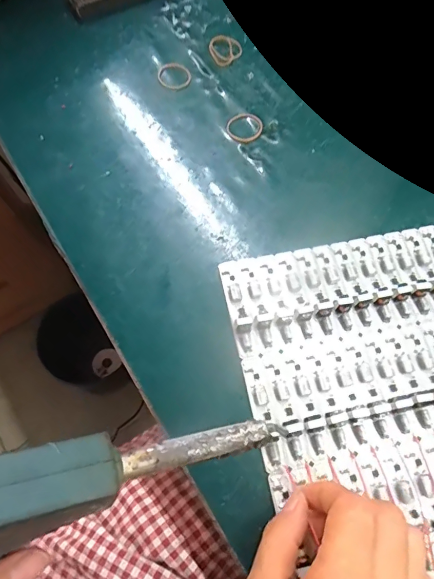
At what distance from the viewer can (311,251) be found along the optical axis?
1.043 ft

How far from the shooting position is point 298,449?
261 mm

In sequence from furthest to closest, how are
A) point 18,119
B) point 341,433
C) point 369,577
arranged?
1. point 18,119
2. point 341,433
3. point 369,577

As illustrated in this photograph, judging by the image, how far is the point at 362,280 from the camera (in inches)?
12.17

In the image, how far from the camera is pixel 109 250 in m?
0.317

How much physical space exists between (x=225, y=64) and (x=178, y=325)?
0.260m

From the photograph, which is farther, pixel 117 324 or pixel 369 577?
pixel 117 324

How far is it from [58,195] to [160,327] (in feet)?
0.470

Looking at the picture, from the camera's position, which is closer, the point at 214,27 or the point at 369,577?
the point at 369,577

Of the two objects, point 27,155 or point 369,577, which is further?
point 27,155

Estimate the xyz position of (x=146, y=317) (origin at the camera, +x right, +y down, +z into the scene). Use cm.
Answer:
(-5.1, 2.1, 29.7)

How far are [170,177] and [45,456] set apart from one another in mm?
243

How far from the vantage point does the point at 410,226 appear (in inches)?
12.95

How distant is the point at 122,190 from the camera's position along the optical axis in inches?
13.32

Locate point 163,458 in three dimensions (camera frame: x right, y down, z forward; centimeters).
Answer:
(-2.5, 7.7, 18.6)

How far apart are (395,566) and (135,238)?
26.0cm

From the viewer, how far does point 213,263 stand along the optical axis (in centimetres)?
31.2

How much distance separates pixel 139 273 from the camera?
311 mm

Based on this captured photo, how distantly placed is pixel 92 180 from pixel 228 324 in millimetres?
168

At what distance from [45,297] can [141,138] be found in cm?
70.4

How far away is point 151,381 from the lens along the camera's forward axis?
0.284 metres

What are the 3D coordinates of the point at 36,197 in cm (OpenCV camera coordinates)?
(-14.8, -7.5, 33.4)

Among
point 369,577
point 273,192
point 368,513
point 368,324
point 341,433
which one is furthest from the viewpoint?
point 273,192
